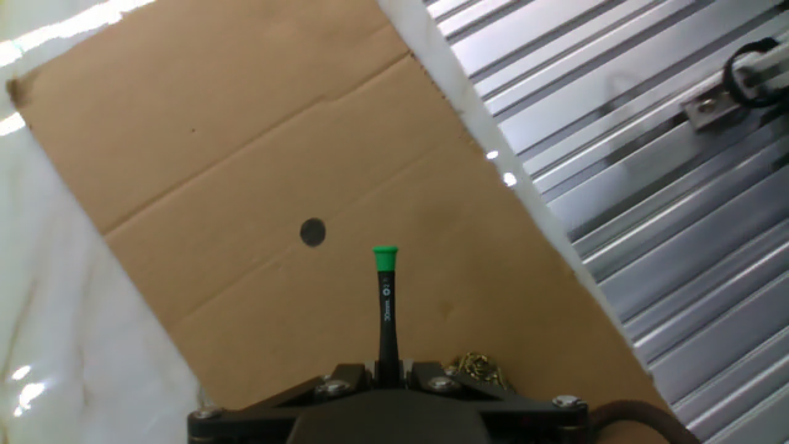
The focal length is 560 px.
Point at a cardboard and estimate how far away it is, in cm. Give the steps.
Position in the image: (247, 148)
Endpoints: (186, 358), (480, 148)
Apparent size = √((480 − 186)² + (358 − 148)²) = 361 px
Real size ≈ 28.8 cm
Depth = focal length × real size / apparent size = 560 × 28.8 / 361 = 44.7 cm
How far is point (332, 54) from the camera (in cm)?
46.5
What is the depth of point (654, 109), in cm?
49.6
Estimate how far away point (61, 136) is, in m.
0.44
